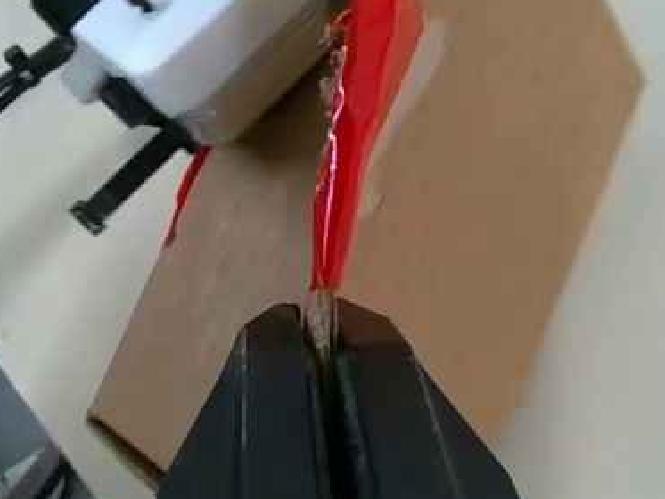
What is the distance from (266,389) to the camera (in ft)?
0.225

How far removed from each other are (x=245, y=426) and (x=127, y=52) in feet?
0.327

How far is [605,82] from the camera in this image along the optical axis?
0.563ft

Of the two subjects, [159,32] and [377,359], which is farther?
[159,32]

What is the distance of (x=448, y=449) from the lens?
66 millimetres

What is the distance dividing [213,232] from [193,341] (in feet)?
0.079

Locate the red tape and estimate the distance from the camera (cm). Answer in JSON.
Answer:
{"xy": [373, 68], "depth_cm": 8.9}

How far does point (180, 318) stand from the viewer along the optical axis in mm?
148

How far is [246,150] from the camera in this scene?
156mm

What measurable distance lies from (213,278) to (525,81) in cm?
7.7

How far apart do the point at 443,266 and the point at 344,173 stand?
58mm

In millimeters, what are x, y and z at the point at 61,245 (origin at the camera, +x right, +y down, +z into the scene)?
(-115, -2, 290)

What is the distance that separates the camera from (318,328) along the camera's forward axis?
0.082m

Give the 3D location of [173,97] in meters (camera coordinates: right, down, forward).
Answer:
(-0.032, -0.030, 0.139)

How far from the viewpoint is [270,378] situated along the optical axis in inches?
2.76

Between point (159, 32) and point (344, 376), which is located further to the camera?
point (159, 32)

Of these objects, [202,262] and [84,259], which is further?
[84,259]

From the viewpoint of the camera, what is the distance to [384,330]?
0.082m
